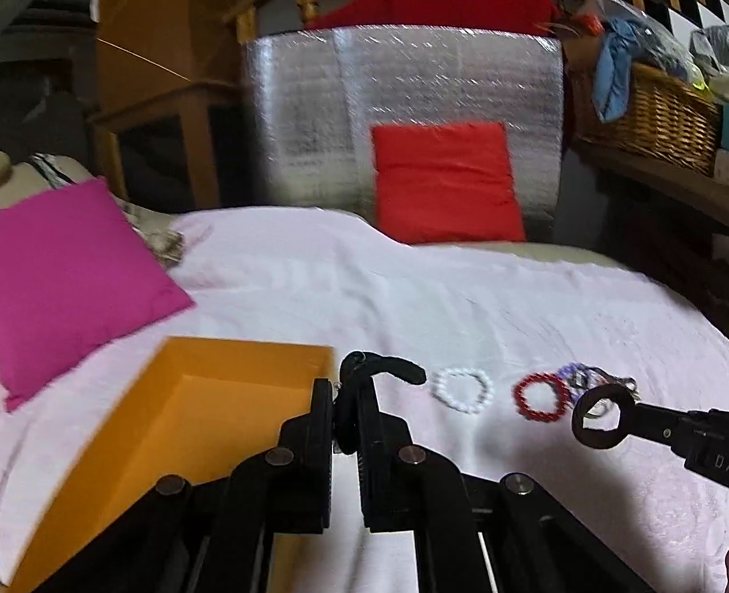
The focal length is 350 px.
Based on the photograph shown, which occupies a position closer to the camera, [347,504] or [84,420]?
[347,504]

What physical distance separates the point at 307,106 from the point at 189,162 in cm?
39.7

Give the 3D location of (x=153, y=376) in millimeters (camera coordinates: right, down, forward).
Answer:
(-225, 86, 320)

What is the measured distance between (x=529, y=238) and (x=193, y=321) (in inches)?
41.03

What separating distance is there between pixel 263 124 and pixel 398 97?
0.434 m

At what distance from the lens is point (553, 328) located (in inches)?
17.34

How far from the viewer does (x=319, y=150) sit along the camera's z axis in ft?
3.396

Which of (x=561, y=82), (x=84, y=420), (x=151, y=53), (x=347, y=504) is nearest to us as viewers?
(x=347, y=504)

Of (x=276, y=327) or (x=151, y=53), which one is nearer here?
(x=276, y=327)

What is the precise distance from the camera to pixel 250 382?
1.202ft

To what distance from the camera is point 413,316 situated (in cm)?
49.0

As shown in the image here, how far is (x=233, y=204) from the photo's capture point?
102.3 centimetres

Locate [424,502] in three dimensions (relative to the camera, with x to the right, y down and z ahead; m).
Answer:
(0.013, 0.043, 0.063)

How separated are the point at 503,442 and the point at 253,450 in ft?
0.761

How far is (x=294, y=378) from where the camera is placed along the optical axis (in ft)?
1.157

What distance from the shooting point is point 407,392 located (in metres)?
0.357

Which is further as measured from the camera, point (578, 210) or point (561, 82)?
point (578, 210)

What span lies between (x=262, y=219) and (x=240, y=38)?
74.4 cm

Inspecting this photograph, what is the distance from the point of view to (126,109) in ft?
2.497

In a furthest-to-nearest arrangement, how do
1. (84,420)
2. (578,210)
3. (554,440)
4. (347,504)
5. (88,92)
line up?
(88,92) > (578,210) > (84,420) > (554,440) > (347,504)

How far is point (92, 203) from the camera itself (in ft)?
1.651

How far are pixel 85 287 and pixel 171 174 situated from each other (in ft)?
1.960

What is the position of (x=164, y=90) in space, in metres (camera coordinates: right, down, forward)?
(-0.551, -0.586, 0.742)
